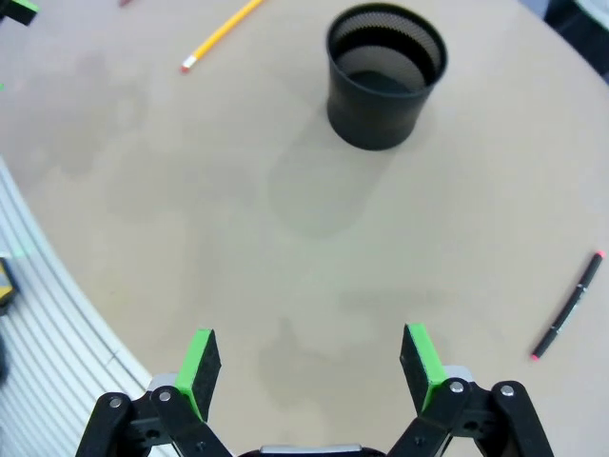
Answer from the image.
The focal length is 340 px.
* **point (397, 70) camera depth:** 0.276 m.
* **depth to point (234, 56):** 0.313 m.
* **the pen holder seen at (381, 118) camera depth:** 0.234 m.
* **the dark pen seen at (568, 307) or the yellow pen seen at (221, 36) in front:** The dark pen.
